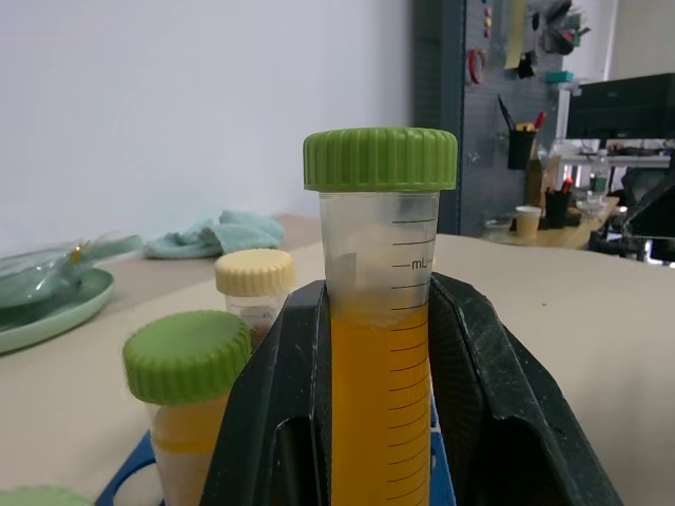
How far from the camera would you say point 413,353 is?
0.309 ft

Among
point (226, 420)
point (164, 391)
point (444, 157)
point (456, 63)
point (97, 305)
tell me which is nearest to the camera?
point (226, 420)

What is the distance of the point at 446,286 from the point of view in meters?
0.089

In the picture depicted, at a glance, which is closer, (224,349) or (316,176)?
(316,176)

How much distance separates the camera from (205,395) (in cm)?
11.0

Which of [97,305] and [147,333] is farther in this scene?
[97,305]

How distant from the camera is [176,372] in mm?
106

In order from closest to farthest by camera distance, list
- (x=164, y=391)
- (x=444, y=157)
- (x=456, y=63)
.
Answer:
(x=444, y=157) → (x=164, y=391) → (x=456, y=63)

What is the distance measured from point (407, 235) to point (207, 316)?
7.4cm

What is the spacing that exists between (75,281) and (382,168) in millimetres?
459

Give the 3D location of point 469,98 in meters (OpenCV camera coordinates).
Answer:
(0.344, -0.407, 1.044)

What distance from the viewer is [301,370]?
64mm

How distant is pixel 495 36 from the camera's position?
1.091 meters

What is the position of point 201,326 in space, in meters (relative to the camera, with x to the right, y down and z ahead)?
(-0.040, 0.021, 0.123)

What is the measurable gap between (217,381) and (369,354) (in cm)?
4.4

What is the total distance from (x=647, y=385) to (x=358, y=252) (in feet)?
0.951

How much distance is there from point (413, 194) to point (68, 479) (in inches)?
9.27

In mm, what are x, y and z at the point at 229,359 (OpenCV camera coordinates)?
(-29, 28, 112)

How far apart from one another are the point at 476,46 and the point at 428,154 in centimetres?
113.0

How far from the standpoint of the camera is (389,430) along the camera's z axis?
0.098 m

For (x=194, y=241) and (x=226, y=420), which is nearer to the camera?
(x=226, y=420)

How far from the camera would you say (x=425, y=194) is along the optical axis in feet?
0.278

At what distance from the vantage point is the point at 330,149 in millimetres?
79
